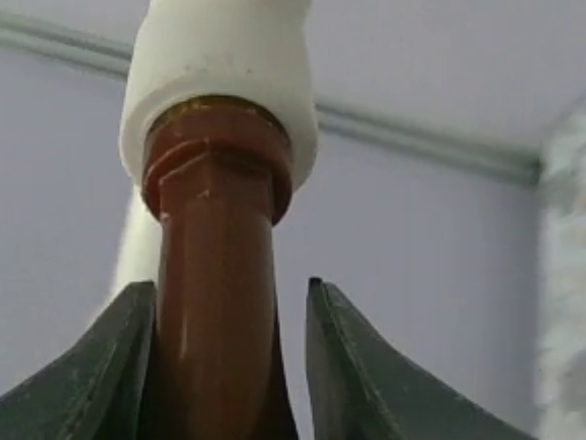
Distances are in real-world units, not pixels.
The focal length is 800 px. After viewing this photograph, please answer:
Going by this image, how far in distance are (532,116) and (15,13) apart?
0.56 meters

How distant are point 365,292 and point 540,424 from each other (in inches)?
8.21

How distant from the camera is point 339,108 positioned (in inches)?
34.90

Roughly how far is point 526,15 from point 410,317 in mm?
318

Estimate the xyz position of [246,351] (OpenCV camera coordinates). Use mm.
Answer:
(-7, 19, 115)

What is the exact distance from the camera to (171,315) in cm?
12.2

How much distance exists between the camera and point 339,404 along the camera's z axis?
0.09m

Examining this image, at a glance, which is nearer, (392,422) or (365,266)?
(392,422)

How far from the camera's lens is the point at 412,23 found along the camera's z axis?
0.76 metres

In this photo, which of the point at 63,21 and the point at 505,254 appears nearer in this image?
the point at 63,21

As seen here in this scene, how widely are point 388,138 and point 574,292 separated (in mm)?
265

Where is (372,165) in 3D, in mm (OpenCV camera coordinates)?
(87, -61, 895)

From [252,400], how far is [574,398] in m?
0.65

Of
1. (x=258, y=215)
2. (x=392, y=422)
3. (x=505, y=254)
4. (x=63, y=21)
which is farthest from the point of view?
(x=505, y=254)

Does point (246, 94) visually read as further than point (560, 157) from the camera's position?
No

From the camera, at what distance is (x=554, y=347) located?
753 millimetres

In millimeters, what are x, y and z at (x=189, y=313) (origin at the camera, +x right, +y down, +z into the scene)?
(-16, 14, 120)

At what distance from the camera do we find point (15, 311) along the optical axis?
0.73 m

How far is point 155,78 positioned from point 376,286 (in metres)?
0.71

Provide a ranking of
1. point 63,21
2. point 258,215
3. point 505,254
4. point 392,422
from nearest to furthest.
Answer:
point 392,422 → point 258,215 → point 63,21 → point 505,254

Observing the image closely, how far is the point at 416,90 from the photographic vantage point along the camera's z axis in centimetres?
85.2

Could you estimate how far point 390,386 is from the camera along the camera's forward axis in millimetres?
95

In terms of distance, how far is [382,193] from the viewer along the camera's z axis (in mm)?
884
